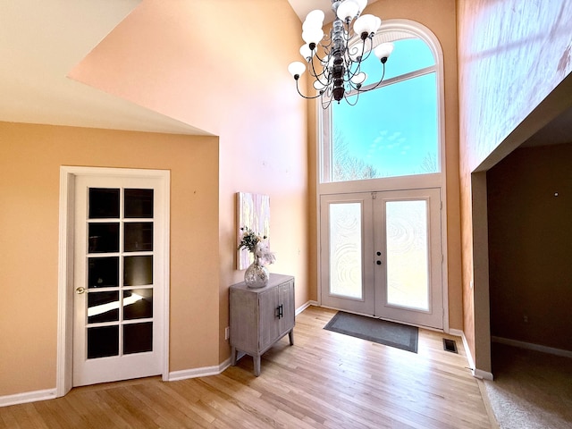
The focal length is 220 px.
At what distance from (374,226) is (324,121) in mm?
2286

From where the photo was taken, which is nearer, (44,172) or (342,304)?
(44,172)

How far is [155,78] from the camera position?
1962 millimetres

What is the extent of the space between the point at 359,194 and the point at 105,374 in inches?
162

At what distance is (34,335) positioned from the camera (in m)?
2.11

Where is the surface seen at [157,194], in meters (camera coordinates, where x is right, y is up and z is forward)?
(-1.40, 0.22, 2.44)

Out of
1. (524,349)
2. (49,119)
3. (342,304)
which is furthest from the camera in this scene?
(342,304)

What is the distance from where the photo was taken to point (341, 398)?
2.10m

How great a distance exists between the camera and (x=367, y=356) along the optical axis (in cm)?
276

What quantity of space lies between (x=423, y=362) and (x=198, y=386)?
2.52 metres

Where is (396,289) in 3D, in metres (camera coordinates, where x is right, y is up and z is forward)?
(1.82, -1.23, 3.69)

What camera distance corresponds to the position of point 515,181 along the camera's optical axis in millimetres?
2930

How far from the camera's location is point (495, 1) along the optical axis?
1637mm

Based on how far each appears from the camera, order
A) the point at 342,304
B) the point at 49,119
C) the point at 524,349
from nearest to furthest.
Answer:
the point at 49,119
the point at 524,349
the point at 342,304

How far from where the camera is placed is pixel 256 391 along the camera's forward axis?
7.19ft

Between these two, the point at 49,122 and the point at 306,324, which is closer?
the point at 49,122

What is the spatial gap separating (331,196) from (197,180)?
8.47ft

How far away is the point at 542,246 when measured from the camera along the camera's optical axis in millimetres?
2793

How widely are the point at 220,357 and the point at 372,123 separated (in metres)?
4.25

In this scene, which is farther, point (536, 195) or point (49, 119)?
point (536, 195)

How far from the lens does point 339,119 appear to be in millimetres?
4371

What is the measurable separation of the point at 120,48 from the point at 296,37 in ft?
11.5

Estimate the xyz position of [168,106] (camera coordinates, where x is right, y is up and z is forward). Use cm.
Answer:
(-107, 98, 204)
